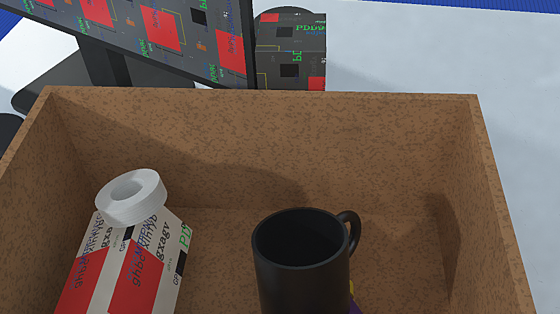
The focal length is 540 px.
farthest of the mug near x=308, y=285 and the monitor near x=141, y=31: The monitor
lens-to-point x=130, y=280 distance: 45.8cm
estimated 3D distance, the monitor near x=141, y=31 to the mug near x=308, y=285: 36.8cm
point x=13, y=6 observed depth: 73.6cm
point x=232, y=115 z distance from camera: 51.4cm
